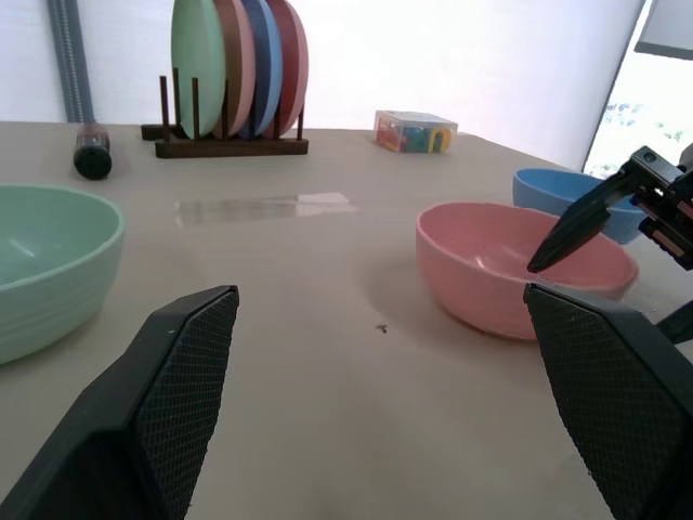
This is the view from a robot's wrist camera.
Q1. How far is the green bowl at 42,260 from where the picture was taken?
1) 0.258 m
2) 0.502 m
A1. 1)

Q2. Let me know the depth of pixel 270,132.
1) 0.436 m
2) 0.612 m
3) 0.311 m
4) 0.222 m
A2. 2)

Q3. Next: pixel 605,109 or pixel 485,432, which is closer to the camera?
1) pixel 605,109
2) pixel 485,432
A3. 2)

